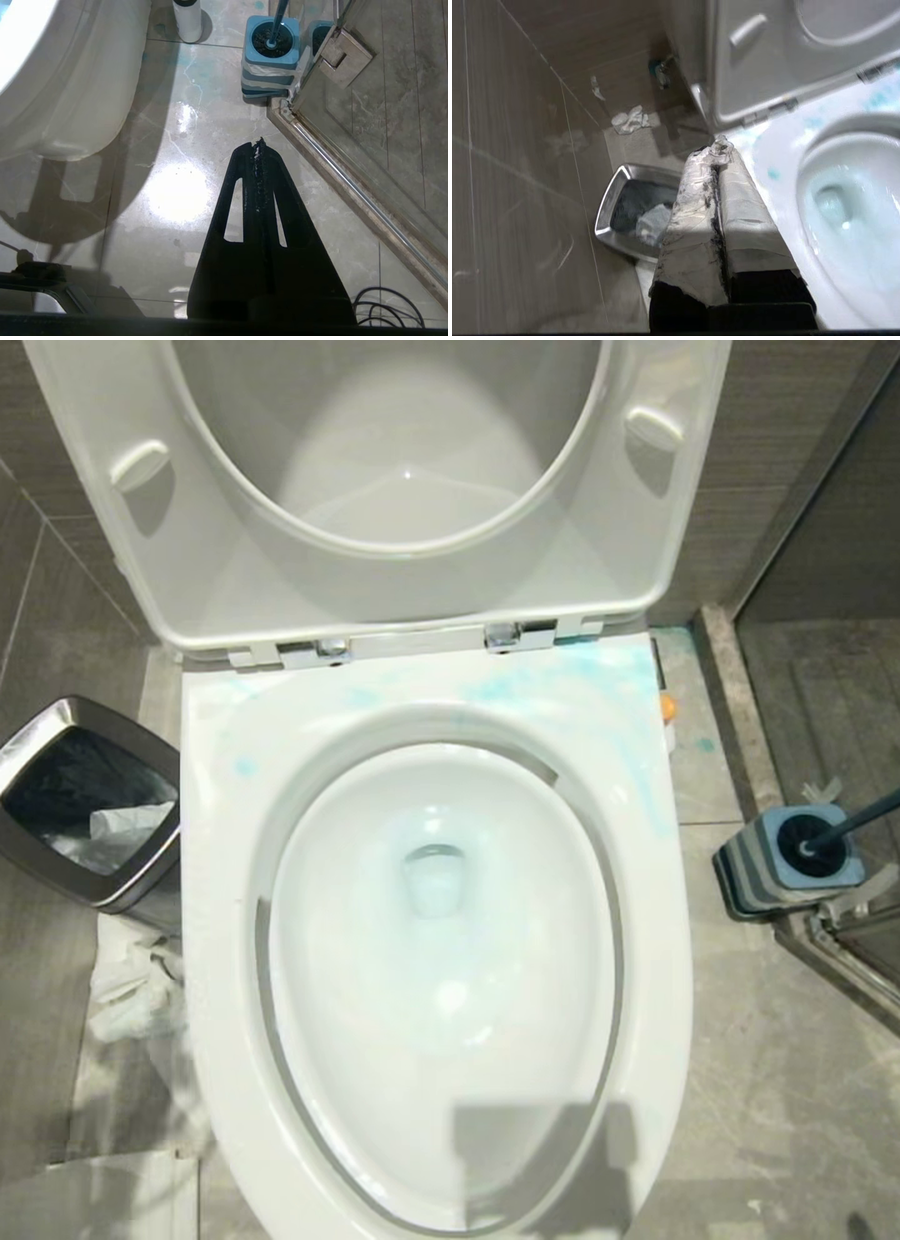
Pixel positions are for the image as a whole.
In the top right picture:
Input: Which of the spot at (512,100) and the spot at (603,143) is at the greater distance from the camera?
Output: the spot at (603,143)
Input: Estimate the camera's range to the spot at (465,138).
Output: 42.4 cm
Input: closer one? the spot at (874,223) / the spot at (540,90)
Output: the spot at (874,223)
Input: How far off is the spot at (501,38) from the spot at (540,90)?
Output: 12.6 cm
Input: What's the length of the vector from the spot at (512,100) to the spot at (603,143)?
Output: 44.6 cm
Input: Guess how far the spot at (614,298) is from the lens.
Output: 67.6 cm
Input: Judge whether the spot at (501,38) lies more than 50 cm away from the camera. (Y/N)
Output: Y
